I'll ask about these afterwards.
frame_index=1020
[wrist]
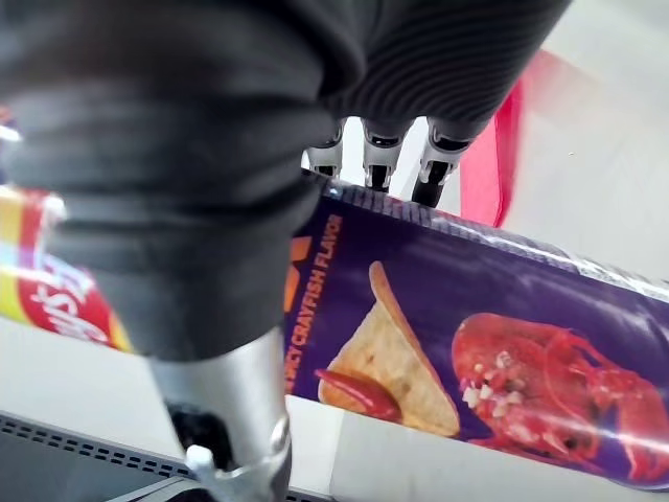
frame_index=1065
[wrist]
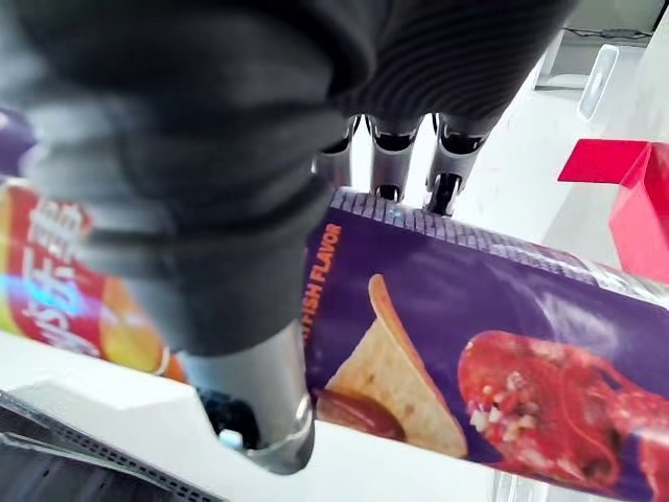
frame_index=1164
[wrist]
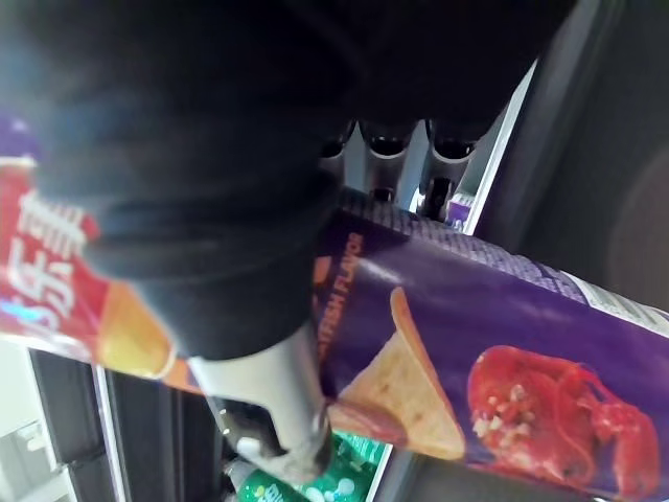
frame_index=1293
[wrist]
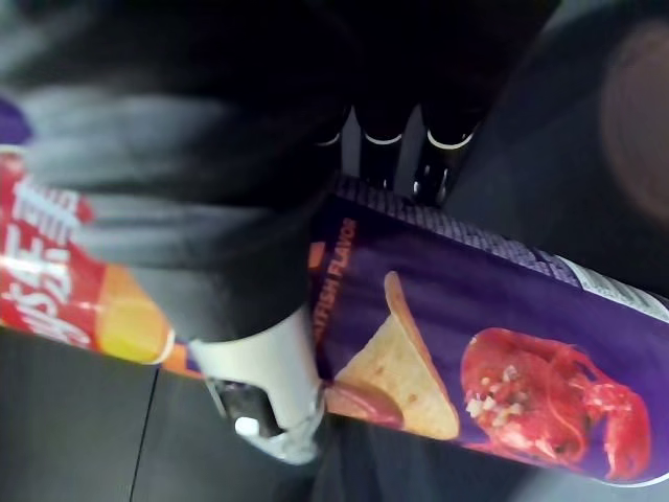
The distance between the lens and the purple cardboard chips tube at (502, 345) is 9.0 centimetres.
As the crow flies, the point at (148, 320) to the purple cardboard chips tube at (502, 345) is 9.7 centimetres.
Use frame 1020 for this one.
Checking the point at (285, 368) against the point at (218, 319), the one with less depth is the point at (218, 319).
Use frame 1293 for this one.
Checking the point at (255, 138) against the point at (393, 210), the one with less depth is the point at (255, 138).
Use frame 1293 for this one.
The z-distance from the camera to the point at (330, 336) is 8.6 centimetres.
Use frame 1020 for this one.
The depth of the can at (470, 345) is 7.3 centimetres.
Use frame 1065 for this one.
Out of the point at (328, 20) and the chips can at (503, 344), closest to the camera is the point at (328, 20).
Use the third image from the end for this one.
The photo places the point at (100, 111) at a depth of 4.1 centimetres.
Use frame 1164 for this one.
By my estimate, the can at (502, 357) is 9.4 centimetres from the camera.
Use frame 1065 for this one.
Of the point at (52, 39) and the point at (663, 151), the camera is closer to the point at (52, 39).
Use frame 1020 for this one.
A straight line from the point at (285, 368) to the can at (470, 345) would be 4.4 centimetres long.
